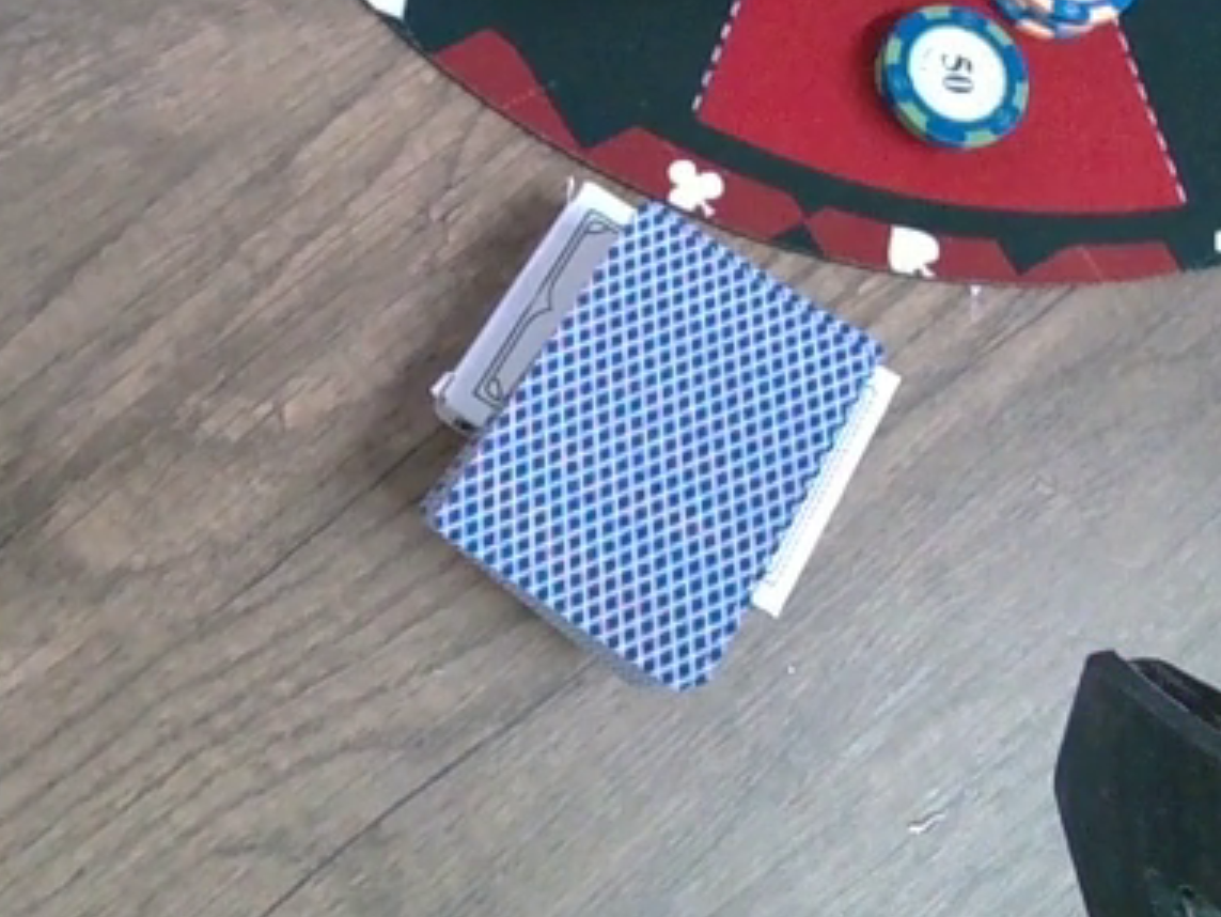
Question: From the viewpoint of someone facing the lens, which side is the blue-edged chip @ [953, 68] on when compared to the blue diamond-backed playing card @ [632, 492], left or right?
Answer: Left

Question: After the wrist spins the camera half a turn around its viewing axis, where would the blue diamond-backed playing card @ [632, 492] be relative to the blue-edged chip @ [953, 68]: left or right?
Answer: Right

